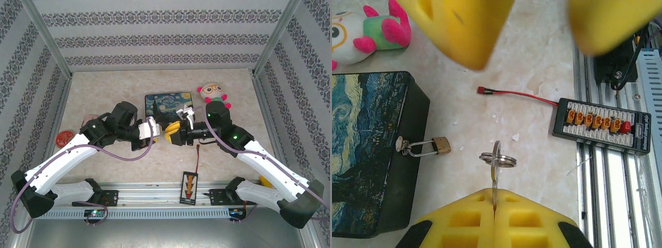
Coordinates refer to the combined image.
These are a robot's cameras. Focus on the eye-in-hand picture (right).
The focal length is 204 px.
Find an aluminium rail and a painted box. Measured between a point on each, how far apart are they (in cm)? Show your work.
Aluminium rail: at (621, 181), depth ≈ 30.9 cm
Painted box: at (368, 155), depth ≈ 28.2 cm
Offset in the image plane ≈ 37.4 cm
Depth offset = 30.9 - 28.2 = 2.7 cm
Total distance = sqrt(offset in the image plane^2 + depth offset^2) = sqrt(37.4^2 + 2.7^2) = 37.5 cm
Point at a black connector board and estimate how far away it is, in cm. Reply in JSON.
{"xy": [603, 124], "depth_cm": 32.2}
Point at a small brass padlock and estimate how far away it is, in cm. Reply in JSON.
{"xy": [441, 145], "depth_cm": 34.4}
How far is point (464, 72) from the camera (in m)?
0.421
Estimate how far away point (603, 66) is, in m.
0.368
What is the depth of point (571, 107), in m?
0.344
